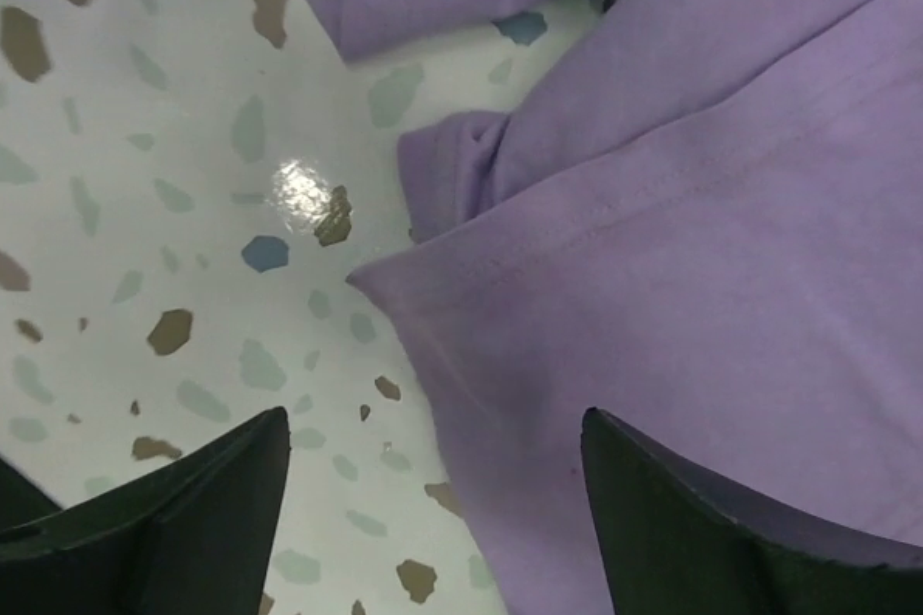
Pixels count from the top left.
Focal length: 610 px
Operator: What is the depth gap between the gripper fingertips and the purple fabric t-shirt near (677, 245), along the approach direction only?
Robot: Approximately 57 mm.
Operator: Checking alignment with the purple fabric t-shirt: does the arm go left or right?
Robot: Right.
